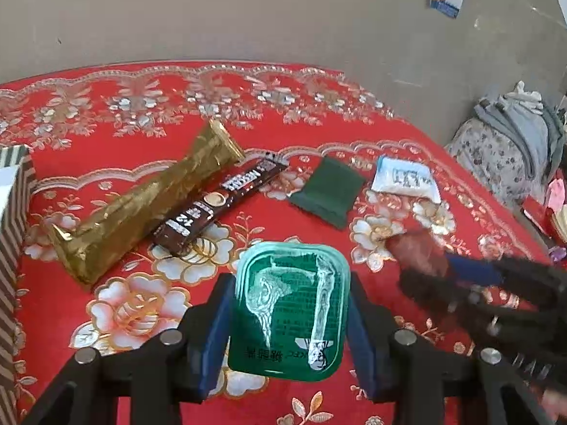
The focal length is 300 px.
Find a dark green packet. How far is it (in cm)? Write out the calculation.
Position in the image: (327, 190)
Edges: (308, 179), (354, 203)
Apparent span = sqrt((354 - 308)^2 + (203 - 179)^2) = 52 px
Real span ≈ 4.7 cm
Depth = focal length * real span / apparent span = 300 * 4.7 / 52 = 27.1 cm
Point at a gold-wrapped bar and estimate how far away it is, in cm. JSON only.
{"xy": [146, 210], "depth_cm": 18.1}
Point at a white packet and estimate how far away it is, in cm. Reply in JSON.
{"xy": [407, 178], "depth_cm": 30.7}
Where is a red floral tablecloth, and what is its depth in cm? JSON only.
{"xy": [154, 314], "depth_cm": 15.4}
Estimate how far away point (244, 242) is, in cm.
21.4
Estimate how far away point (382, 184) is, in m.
0.303
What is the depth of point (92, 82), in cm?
34.7
